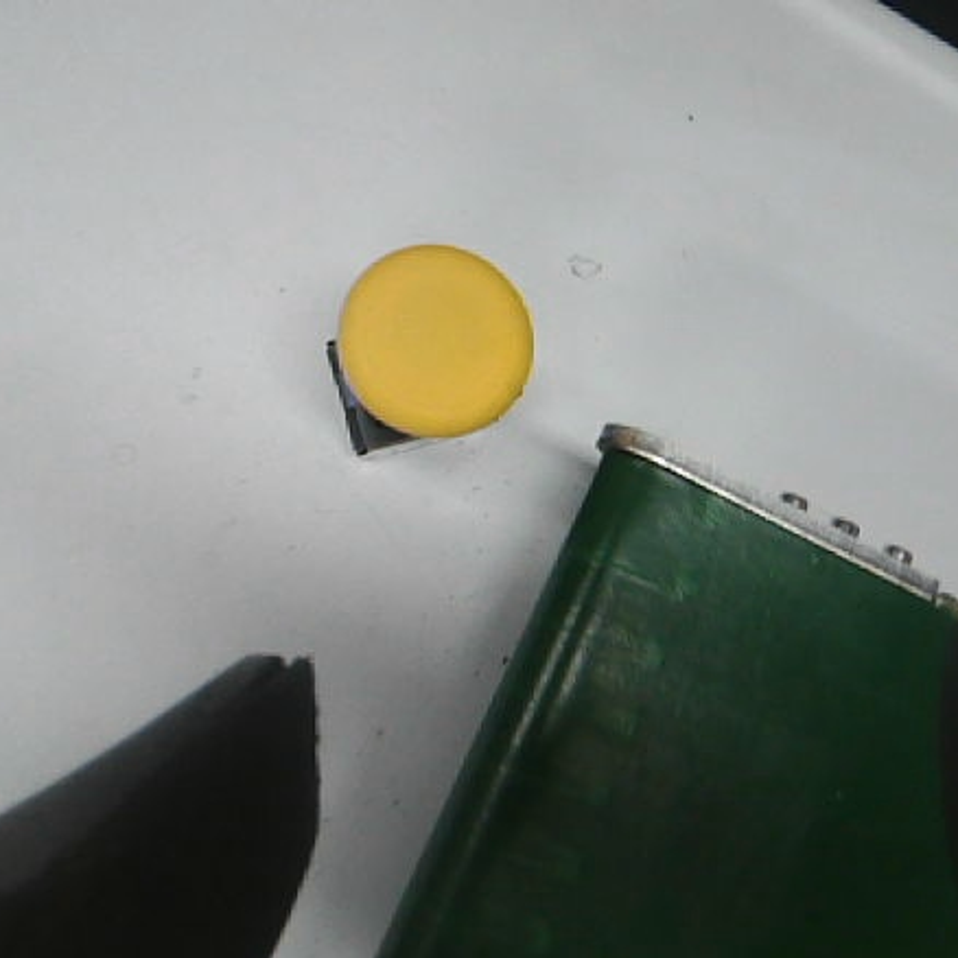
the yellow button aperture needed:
0.04 meters.
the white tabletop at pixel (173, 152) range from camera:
0.27 meters.
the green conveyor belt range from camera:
0.23 meters.
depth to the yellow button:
0.21 meters.
